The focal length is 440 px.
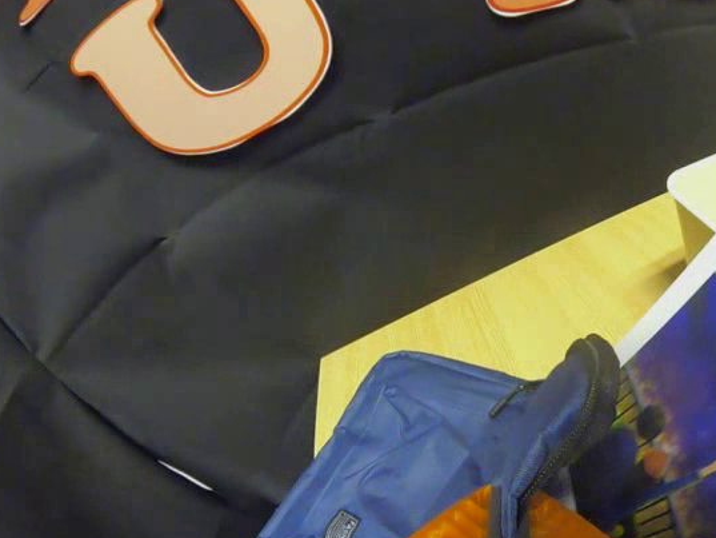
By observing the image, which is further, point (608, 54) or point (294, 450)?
point (294, 450)

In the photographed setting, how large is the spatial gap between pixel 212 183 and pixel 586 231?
21.59 inches

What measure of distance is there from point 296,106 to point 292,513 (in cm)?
50.4

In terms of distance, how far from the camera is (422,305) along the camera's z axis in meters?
0.65

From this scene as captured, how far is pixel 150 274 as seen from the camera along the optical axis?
1.903 ft

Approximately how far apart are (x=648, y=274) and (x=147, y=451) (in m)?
0.81

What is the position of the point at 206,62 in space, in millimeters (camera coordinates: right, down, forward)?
(-205, -280, 440)

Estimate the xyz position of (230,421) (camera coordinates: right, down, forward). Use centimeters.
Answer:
(-22.9, 27.1, 65.4)

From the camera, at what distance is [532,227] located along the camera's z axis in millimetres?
582

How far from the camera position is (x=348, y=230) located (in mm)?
586

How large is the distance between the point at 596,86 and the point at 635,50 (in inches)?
3.50

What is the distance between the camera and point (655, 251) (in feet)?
1.58

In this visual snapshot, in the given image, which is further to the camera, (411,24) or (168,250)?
(168,250)

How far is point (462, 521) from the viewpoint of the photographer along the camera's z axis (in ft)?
0.33

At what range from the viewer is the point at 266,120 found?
49.3cm

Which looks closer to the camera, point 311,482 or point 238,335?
point 311,482

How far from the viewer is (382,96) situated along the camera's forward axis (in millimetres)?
479
